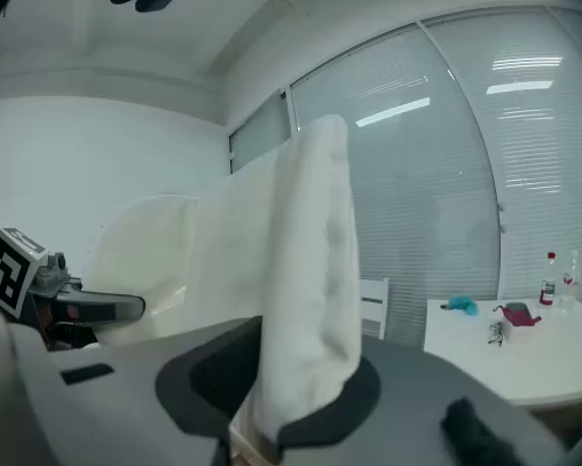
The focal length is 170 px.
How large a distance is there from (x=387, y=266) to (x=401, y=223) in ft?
0.784

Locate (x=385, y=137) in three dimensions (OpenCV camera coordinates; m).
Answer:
(0.548, -0.534, 0.868)

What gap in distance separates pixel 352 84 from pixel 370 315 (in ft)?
4.829

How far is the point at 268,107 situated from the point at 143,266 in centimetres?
176.3

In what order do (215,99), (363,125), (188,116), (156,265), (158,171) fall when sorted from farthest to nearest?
(215,99) > (188,116) > (158,171) > (363,125) > (156,265)

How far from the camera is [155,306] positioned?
165mm

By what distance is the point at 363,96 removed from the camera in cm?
91.2

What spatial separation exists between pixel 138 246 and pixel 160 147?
6.065ft

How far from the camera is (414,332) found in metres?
0.807

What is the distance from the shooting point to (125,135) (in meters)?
1.100

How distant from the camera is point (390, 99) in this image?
0.813 metres

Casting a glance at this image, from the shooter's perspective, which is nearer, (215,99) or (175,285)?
(175,285)

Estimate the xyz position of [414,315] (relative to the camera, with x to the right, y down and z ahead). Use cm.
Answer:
(68.8, 44.7, 81.4)

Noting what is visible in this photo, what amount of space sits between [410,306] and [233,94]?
2.762m

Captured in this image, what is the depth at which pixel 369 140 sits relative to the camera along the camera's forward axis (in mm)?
929

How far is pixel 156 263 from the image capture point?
0.180m

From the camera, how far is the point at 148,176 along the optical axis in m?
1.278

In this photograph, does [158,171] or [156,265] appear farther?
[158,171]

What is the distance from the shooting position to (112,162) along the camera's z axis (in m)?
1.036

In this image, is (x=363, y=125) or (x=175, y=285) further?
(x=363, y=125)

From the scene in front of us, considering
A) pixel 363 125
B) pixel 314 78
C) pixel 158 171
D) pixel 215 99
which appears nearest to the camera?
pixel 363 125

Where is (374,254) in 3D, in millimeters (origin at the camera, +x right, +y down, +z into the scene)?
(476, 123, 954)

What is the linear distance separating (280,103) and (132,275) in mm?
1689
